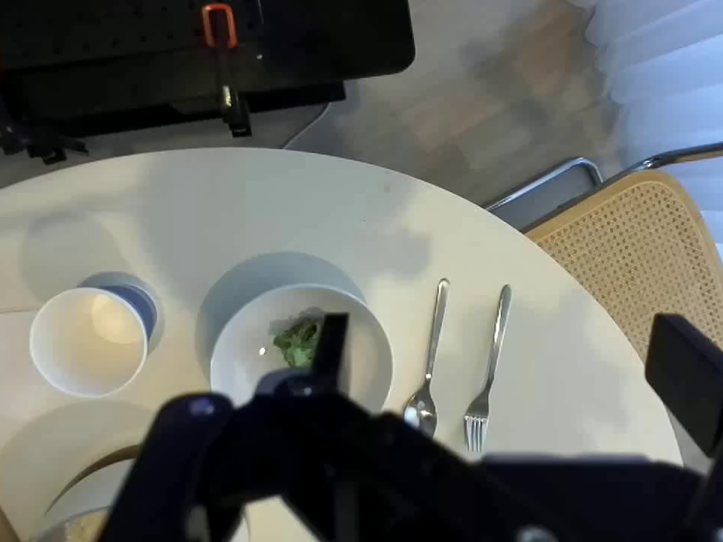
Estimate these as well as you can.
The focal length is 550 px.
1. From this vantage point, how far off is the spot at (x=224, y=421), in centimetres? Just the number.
10.6
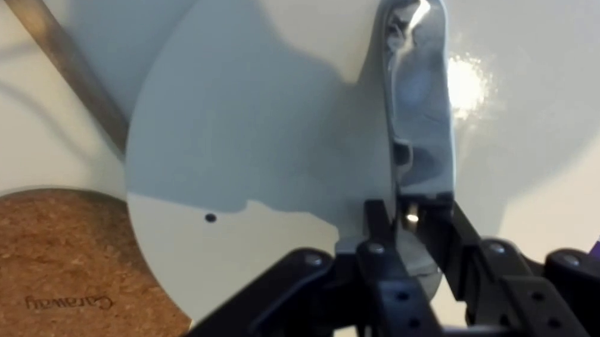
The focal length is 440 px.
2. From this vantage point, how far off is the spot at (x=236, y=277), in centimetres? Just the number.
18.2
